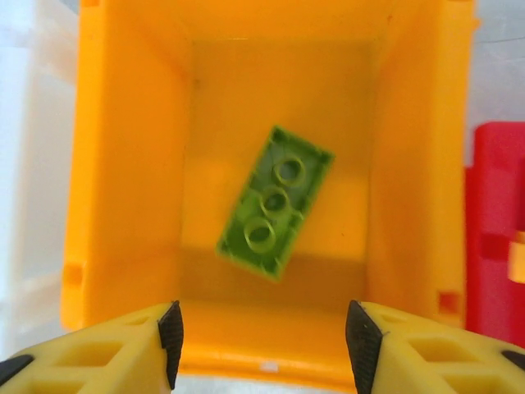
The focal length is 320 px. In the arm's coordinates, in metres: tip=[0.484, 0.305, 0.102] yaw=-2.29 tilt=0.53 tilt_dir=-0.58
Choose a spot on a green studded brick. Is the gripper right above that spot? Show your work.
Green studded brick: at (275, 201)
Where the gripper would land: (273, 283)
Offset right in the picture ≈ 0.002 m
Offset up in the picture ≈ 0.037 m
Picture right, in the arm's axes = (cos(yaw), sin(yaw)) = (cos(-2.29), sin(-2.29)) = (-0.659, -0.752)
Picture up, in the arm's axes = (-sin(yaw), cos(yaw)) = (0.752, -0.659)
Move = offset right × picture right + offset up × picture up = 0.002 × (-0.659, -0.752) + 0.037 × (0.752, -0.659) = (0.027, -0.026) m
Target = tip + move = (0.484, 0.305) + (0.027, -0.026) = (0.511, 0.279) m
Distance to move = √(0.027² + (-0.026)²) = 0.037 m
Lined up (within 0.02 m)? 0.037 ≥ 0.02, so no
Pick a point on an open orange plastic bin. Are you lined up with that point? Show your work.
Open orange plastic bin: at (124, 164)
Where the gripper would land: (273, 283)
Offset right in the picture ≈ -0.051 m
Offset up in the picture ≈ 0.049 m
Picture right, in the arm's axes = (cos(yaw), sin(yaw)) = (cos(-2.29), sin(-2.29)) = (-0.659, -0.752)
Picture up, in the arm's axes = (-sin(yaw), cos(yaw)) = (0.752, -0.659)
Move = offset right × picture right + offset up × picture up = -0.051 × (-0.659, -0.752) + 0.049 × (0.752, -0.659) = (0.070, 0.006) m
Target = tip + move = (0.484, 0.305) + (0.070, 0.006) = (0.554, 0.311) m
Distance to move = √(0.070² + 0.006²) = 0.070 m
Lined up (within 0.02 m)? 0.070 ≥ 0.02, so no
